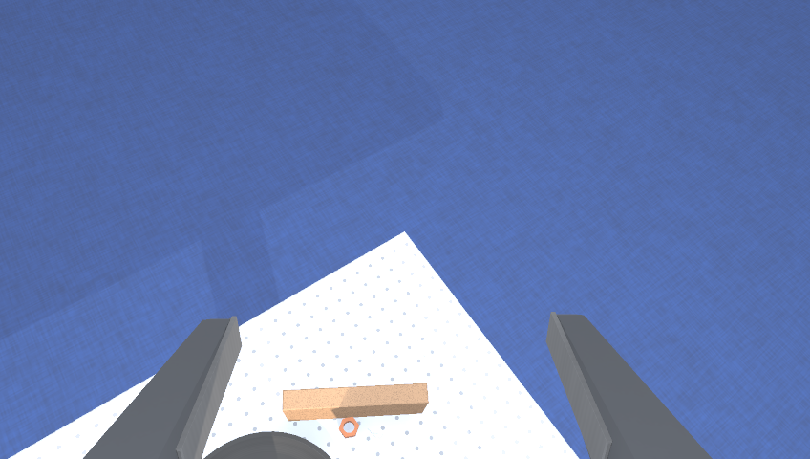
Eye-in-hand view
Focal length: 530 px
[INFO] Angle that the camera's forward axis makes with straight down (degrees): 29
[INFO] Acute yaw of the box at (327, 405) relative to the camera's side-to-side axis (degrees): 4
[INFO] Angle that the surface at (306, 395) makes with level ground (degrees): 1
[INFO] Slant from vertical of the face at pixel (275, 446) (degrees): 63
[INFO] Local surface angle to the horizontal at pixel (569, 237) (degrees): 0
